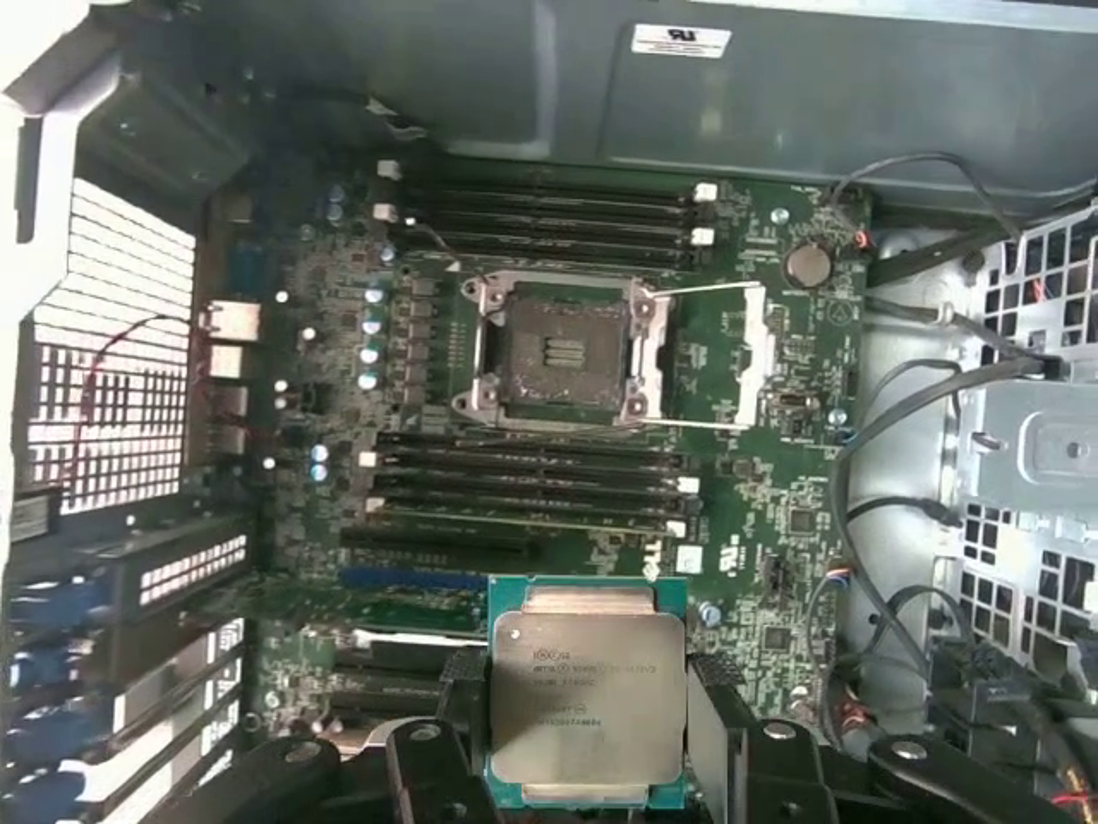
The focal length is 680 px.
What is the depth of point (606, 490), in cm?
32.8
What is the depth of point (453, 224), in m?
0.33
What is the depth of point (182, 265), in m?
0.28
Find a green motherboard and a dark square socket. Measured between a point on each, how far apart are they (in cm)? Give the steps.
Green motherboard: pixel (772, 534), depth ≈ 33.2 cm
Dark square socket: pixel (558, 352), depth ≈ 32.8 cm
Difference across the image ≈ 13.7 cm
Depth difference = 33.2 - 32.8 = 0.4 cm
Total distance = √(difference across the image² + depth difference²) = √(13.7² + 0.4²) = 13.7 cm
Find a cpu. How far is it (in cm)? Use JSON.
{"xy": [584, 696], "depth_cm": 14.7}
